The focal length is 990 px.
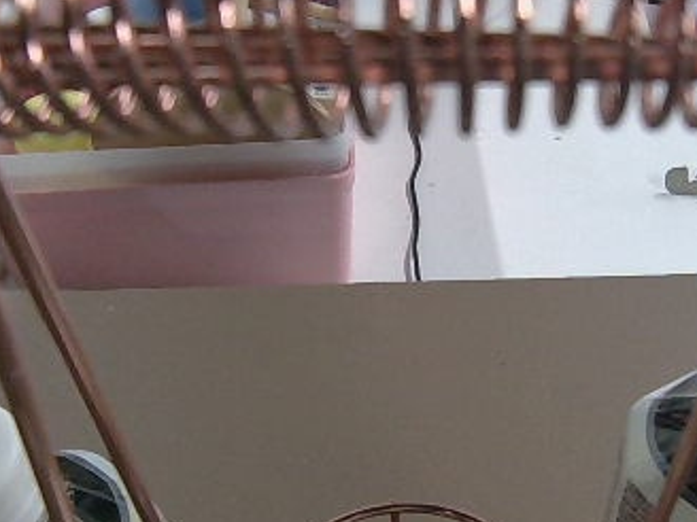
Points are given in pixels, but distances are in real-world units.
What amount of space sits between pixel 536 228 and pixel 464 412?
287 mm

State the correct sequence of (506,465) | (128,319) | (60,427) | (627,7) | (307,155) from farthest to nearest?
(307,155), (128,319), (60,427), (506,465), (627,7)

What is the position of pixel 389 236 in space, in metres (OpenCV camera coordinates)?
(0.030, -0.018, 0.724)

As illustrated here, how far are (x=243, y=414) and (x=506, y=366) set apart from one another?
131 millimetres

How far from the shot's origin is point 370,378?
484 mm

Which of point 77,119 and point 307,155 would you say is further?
point 307,155

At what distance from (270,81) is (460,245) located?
62.5cm

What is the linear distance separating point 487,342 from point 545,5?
55.4 cm

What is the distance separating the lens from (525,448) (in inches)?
17.51

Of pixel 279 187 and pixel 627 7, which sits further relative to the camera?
pixel 279 187

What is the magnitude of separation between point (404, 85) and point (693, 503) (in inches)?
5.94

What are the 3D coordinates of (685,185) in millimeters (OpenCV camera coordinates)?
(254, -57, 736)

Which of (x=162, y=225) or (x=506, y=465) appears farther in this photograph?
(x=162, y=225)

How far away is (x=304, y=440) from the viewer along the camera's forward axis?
1.503 ft

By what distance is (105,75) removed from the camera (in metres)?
0.10

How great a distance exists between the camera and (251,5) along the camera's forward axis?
3.75 inches

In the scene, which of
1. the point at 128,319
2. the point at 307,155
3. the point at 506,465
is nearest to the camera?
the point at 506,465

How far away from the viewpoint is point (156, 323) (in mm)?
523

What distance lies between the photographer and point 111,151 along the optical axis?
1.971ft

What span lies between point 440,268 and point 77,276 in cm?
24.3

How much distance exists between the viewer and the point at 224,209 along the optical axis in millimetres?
621

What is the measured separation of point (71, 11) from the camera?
0.309 ft

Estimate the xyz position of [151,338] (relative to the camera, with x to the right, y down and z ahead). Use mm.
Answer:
(-100, 40, 515)
